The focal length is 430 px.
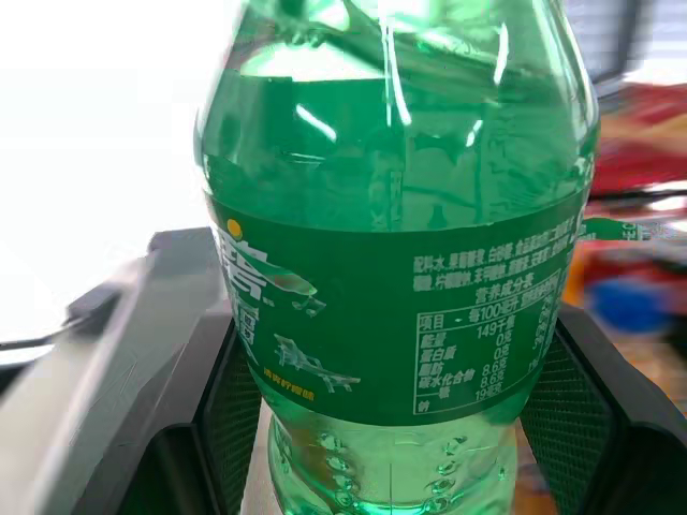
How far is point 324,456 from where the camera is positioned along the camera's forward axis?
0.240 feet

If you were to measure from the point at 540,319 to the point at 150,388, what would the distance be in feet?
0.200

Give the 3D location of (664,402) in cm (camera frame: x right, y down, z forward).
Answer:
(4.6, 2.1, 6.0)

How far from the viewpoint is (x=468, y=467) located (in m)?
0.075

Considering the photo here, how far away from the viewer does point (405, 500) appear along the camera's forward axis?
7.7cm

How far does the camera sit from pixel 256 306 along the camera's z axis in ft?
0.197

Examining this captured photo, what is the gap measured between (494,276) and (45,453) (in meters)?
0.288

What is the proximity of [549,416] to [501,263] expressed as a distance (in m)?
0.039

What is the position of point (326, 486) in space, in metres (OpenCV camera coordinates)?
(-0.003, 0.043, 0.079)

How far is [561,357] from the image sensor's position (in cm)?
7.2

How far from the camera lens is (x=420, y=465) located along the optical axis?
7.1 centimetres

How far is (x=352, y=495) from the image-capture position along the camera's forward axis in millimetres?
78

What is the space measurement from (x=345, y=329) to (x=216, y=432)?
0.090ft

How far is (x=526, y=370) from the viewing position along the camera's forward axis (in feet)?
0.221

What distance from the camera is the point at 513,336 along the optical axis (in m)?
0.060

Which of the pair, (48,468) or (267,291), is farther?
(48,468)

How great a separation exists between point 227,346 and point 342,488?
35 mm

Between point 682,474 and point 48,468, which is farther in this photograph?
point 48,468

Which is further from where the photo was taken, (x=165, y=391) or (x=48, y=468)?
(x=48, y=468)

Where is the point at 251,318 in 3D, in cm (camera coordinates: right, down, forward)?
(-1.3, 0.9, 6.2)
